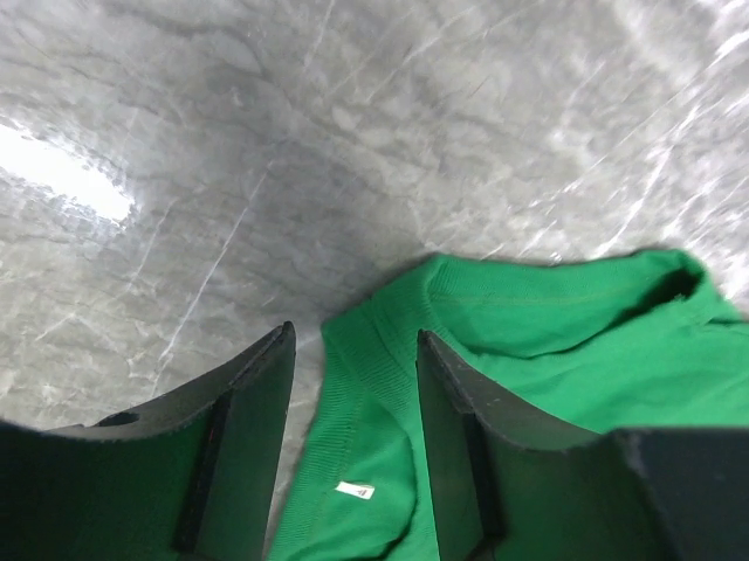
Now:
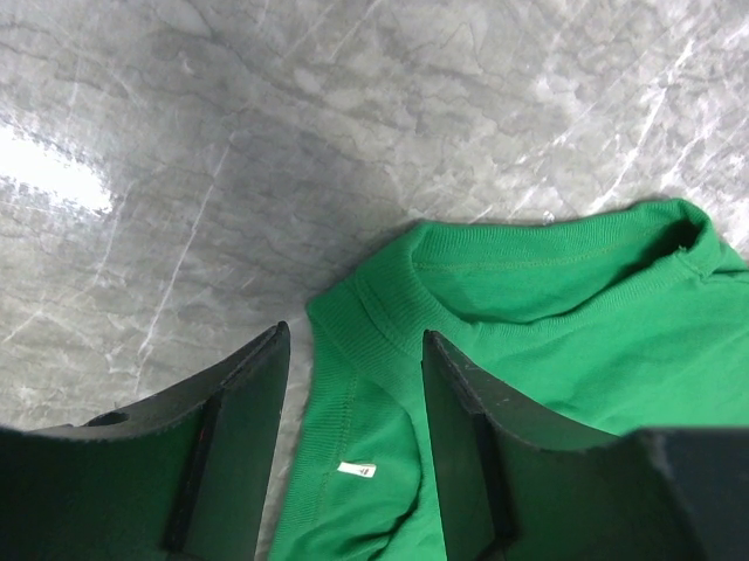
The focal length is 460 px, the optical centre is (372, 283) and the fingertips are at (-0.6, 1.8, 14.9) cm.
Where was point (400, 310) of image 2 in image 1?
[413, 337]
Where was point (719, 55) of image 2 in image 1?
[722, 120]
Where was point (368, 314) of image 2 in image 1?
[381, 339]
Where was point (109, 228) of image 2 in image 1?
[147, 240]
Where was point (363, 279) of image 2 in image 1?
[379, 306]
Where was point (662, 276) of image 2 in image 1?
[660, 322]
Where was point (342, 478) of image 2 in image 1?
[340, 498]
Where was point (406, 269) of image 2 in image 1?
[421, 299]
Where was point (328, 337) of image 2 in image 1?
[340, 358]
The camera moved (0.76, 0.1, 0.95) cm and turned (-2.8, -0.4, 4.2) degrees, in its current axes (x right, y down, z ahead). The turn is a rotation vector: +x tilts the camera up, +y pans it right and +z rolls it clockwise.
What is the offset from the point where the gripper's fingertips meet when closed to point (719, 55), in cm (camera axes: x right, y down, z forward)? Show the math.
Same point in image 1: (722, 120)
Lens distortion: small
Corrected for the turn = (722, 120) rotated by (2.8, 0.4, -4.2) degrees = (720, 67)
Disparity in y = 67 - 55 = 12 px
Pixels from centre = 67 - 283 = -216 px
Depth = (focal length × move down - pixels from centre × move ahead) / disparity = (460 × 0.1 - (-216) × 0.95) / 12 = (46 - (-205.2)) / 12 = 251.2 / 12 = 20.9 cm
Right of the camera ≈ 16.0 cm
Down from the camera ≈ -10.5 cm
Offset = (right, down, depth) - fingertips = (16.0, -10.5, 20.9) - (-0.6, 1.8, 14.9) = (16.6, -12.3, 6.0) cm
Between the fingers? no
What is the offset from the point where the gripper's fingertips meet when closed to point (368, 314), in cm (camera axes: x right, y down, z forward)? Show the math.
Same point in image 1: (381, 339)
Lens distortion: small
Corrected for the turn = (381, 339) rotated by (2.8, 0.4, -4.2) degrees = (387, 315)
Disparity in x = 387 - 368 = 19 px
Pixels from centre = 387 - 372 = 15 px
Depth = (focal length × move right - pixels from centre × move ahead) / disparity = (460 × 0.76 - 15 × 0.95) / 19 = (349.6 - 14.25) / 19 = 335.35 / 19 = 17.7 cm
Right of the camera = (x - centre x) × depth / focal length = (368 - 372) × 17.7 / 460 = -0.2 cm
Down from the camera = (y - centre y) × depth / focal length = (314 - 283) × 17.7 / 460 = 1.2 cm
Offset = (right, down, depth) - fingertips = (-0.2, 1.2, 17.7) - (-0.6, 1.8, 14.9) = (0.4, -0.6, 2.8) cm
Between the fingers? no
